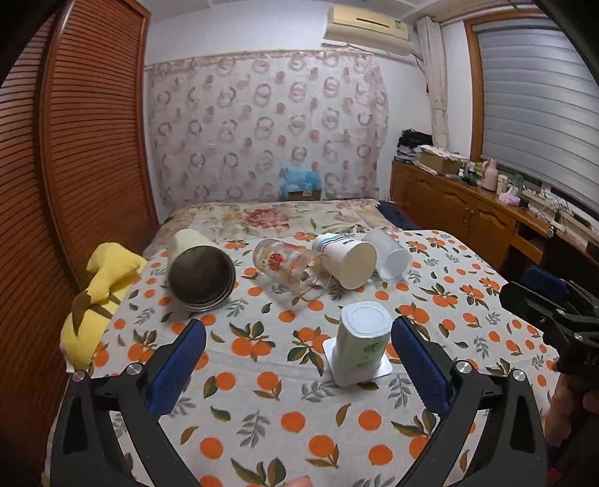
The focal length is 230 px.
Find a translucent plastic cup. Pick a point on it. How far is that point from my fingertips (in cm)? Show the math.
Where the fingertips would meet: at (299, 315), depth: about 13.1 cm
Translucent plastic cup: at (292, 266), depth: about 28.2 cm
Ahead = object depth - fingertip depth = 28.2 - 13.1 = 15.1 cm
Right of the fingertips: about -0.9 cm
Down from the fingertips: about -2.1 cm
Distance = sqrt(ahead^2 + right^2 + down^2) = sqrt(15.1^2 + (-0.9)^2 + (-2.1)^2) = 15.3 cm
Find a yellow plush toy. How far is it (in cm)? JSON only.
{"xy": [117, 268], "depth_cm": 44.7}
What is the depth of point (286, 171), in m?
2.10
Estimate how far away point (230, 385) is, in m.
0.19
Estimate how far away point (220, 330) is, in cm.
25.5
